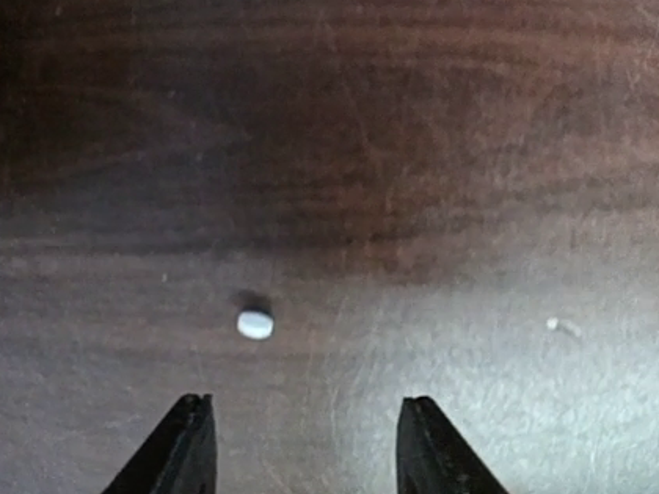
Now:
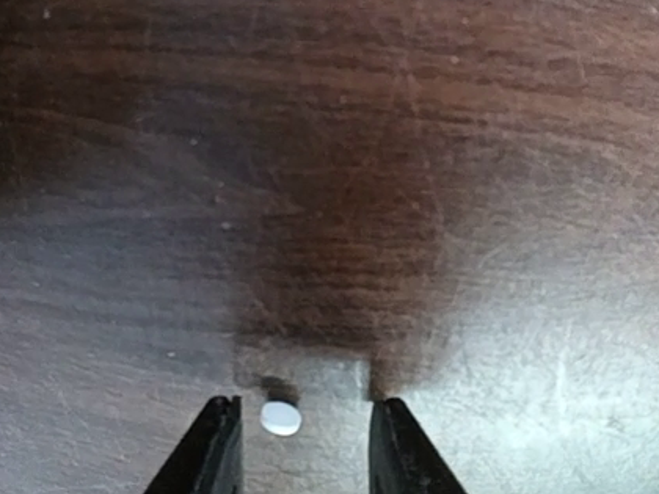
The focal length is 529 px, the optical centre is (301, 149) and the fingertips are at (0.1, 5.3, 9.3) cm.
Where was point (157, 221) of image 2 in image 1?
[147, 161]
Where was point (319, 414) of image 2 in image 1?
[289, 322]
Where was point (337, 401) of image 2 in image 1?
[303, 305]
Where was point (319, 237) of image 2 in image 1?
[271, 159]
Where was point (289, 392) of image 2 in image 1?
[261, 302]
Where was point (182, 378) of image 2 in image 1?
[174, 300]
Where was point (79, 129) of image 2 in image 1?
[85, 95]
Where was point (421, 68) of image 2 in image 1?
[334, 18]
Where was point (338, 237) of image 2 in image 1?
[286, 158]
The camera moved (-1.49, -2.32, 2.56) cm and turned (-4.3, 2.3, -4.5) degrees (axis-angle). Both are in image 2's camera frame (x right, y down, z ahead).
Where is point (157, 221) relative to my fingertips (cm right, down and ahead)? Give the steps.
Match in image 1: (147, 161)
Lens distortion: small
Corrected for the turn = (147, 161) rotated by (4.3, -2.3, 4.5) degrees = (124, 108)
Shift in y = 108 - 221 = -113 px
Pixels from centre = 108 - 149 = -41 px
Depth = (focal length × move down - pixels from centre × move ahead) / shift = (529 × (-2.32) - (-41) × 2.56) / (-113) = (-1227.28 - (-104.96)) / (-113) = -1122.32 / (-113) = 9.9 cm
Right of the camera = (x - centre x) × depth / focal length = (157 - 301) × 9.9 / 529 = -2.7 cm
Down from the camera = (y - centre y) × depth / focal length = (221 - 149) × 9.9 / 529 = 1.3 cm
Offset = (right, down, depth) - fingertips = (-2.7, 1.3, 9.9) - (0.1, 5.3, 9.3) = (-2.8, -4.0, 0.6) cm
Between the fingers? no
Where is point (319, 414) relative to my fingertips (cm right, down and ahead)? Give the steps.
Match in image 1: (289, 322)
Lens distortion: too large to triangulate
Depth ≈ 10.2 cm
Right of the camera ≈ 0.4 cm
Down from the camera ≈ 5.6 cm
Offset = (right, down, depth) - fingertips = (0.4, 5.6, 10.2) - (0.1, 5.3, 9.3) = (0.3, 0.3, 0.9) cm
Between the fingers? maybe
